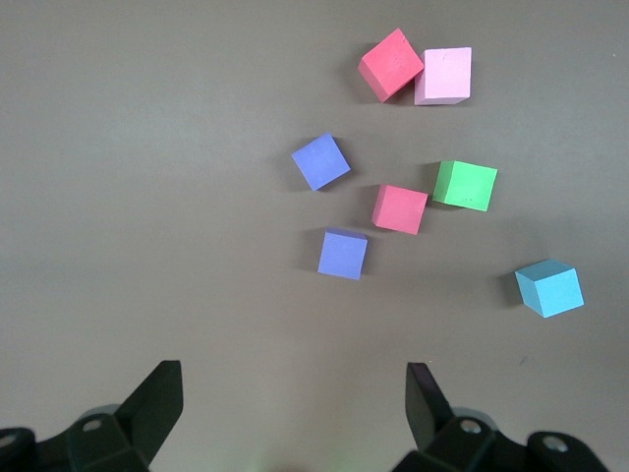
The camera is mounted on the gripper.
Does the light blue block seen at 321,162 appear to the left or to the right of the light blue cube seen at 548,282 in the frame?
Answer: left
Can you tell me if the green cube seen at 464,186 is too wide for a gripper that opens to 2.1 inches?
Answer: yes
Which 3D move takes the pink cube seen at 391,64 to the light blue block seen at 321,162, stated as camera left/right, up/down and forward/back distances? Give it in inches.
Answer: 3.6 inches to the left / 4.9 inches down / 1.0 inches forward
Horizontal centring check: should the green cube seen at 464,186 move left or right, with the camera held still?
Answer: left
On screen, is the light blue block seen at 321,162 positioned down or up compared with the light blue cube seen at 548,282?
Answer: up
